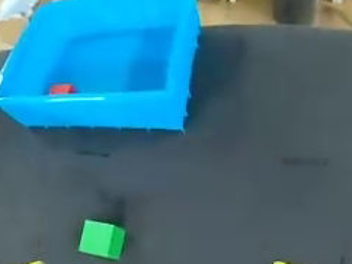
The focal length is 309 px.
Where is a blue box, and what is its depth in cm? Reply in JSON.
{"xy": [95, 112], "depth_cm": 30.0}
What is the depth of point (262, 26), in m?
0.34
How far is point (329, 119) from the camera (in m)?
0.28
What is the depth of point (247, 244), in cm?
25.4
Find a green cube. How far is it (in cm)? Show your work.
Pixel: (104, 240)
Endpoints: (80, 235), (124, 245)
Size in pixels = sqrt((124 - 80)^2 + (245 - 235)^2) = 45 px
Real size: about 4.1 cm
Distance from the camera = focal length * real size / size in pixels = 309 * 4.1 / 45 = 28.2 cm
